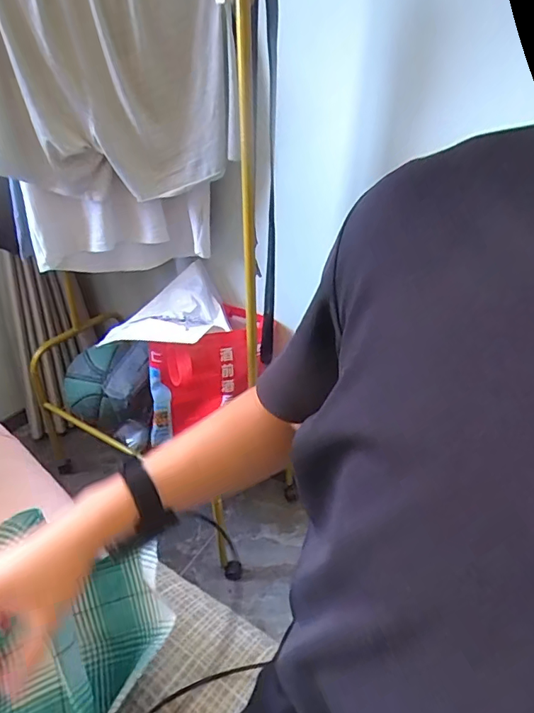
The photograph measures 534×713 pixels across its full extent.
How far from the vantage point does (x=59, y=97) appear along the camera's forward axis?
781 millimetres

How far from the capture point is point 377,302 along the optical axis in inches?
9.59

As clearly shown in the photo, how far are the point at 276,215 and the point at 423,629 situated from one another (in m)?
0.800

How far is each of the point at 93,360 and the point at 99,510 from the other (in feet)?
2.430

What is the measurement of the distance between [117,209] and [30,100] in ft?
0.751

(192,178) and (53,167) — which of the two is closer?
(53,167)

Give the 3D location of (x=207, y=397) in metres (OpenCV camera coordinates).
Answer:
(-0.131, 0.090, 1.071)

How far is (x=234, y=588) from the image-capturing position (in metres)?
1.134

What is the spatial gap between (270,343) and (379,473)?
0.803m

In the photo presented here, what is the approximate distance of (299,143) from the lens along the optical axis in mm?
863

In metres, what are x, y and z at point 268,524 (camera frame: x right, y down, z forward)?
(0.005, 0.444, 1.288)

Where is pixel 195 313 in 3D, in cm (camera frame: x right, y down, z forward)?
(-16.1, -9.7, 108.0)

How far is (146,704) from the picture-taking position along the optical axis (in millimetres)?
578

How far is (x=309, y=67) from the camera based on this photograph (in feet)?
2.659

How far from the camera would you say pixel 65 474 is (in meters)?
1.340

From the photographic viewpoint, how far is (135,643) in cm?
59.9

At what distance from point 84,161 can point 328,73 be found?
46.2 centimetres

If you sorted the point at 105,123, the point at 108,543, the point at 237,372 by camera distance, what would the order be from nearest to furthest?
the point at 108,543 < the point at 105,123 < the point at 237,372

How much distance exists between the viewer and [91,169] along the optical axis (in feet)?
2.784

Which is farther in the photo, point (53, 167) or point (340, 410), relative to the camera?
point (53, 167)

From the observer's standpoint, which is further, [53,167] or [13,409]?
[13,409]

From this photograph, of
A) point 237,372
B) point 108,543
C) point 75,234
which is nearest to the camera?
point 108,543

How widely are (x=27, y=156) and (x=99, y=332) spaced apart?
539 millimetres
